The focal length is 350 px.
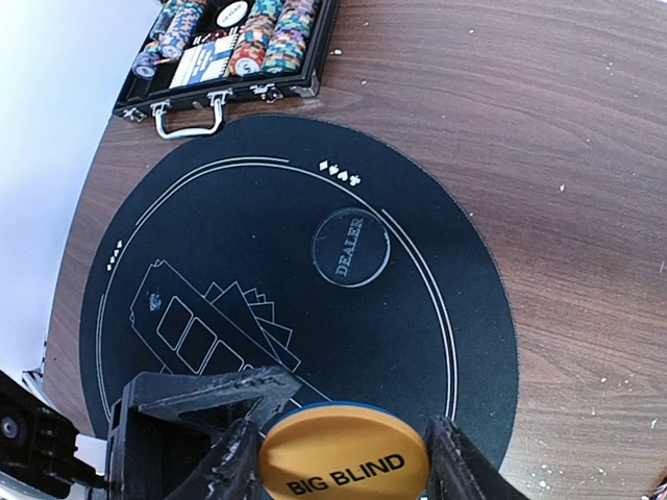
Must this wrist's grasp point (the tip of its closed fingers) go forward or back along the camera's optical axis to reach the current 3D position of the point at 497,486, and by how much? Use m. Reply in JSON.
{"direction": "back", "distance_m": 0.037}

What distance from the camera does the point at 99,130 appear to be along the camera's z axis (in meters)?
0.493

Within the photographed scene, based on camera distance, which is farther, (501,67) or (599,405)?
(501,67)

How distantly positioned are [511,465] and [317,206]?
0.851 ft

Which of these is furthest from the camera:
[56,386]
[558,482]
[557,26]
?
[56,386]

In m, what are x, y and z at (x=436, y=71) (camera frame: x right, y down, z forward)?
(0.090, -0.162, 0.290)

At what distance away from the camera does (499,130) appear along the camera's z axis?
262 mm

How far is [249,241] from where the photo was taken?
0.309 meters

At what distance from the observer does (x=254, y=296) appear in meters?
0.296

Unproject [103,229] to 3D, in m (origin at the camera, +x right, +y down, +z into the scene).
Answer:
(-0.303, -0.023, 0.388)

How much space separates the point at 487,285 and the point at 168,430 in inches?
8.76

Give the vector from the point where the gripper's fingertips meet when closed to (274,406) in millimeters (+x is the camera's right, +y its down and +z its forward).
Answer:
(-31, 19, 58)

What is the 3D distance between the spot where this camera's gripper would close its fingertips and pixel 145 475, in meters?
0.097

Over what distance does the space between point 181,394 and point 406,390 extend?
16.7 cm

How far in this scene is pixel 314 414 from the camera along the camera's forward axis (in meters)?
0.084

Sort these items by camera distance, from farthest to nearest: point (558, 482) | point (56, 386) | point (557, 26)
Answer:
point (56, 386) > point (557, 26) > point (558, 482)

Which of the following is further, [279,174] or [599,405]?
[279,174]

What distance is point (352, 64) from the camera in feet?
1.047

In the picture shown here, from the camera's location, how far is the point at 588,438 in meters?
0.192

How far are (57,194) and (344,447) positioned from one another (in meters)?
0.600

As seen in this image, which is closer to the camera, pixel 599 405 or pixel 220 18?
pixel 599 405

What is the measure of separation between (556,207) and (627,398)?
161mm

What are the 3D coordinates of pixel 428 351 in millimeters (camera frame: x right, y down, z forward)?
(66, 76, 244)

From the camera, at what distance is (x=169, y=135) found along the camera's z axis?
0.368 meters

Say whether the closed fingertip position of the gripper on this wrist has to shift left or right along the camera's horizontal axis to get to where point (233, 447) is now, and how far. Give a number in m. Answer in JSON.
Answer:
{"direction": "left", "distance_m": 0.027}

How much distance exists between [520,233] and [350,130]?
16.7cm

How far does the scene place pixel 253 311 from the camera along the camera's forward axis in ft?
0.962
